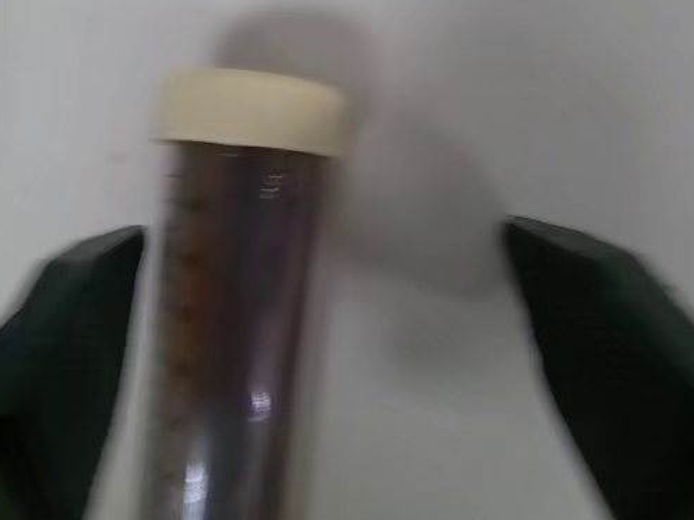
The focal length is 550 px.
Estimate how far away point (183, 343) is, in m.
0.097
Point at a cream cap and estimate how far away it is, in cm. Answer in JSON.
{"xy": [253, 108], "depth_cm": 9.0}
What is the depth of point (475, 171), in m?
0.105
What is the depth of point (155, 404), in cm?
9.3
